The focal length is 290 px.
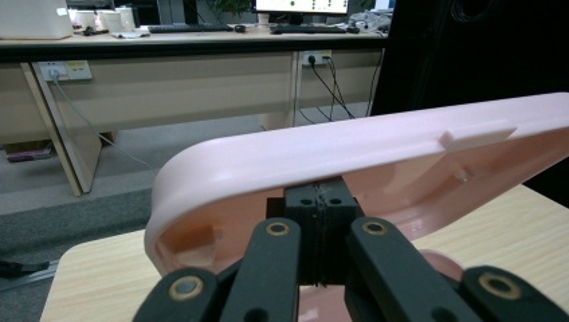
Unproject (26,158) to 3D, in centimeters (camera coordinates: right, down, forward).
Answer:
(-156.2, -1.5, 174.9)

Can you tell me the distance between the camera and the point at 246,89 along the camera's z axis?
5.069 feet

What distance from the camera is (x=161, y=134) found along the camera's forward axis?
7.026 feet

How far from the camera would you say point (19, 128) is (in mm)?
1257

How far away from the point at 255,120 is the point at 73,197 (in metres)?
1.371

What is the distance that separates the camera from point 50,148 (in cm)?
178.8

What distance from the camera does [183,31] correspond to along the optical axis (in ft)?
4.834

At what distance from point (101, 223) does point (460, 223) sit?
1.429 meters

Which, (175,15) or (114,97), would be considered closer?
(114,97)

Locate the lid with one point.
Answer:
[349,161]

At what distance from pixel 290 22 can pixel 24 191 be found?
1.729 meters

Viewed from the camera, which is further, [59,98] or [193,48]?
[59,98]

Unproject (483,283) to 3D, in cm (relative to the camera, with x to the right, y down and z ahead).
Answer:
(3.7, 2.3, 5.3)

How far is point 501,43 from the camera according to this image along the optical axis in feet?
3.359

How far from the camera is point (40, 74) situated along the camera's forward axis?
1.180 meters

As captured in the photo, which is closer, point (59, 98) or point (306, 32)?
point (59, 98)

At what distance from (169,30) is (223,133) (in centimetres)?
86.2

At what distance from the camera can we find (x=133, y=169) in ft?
5.644
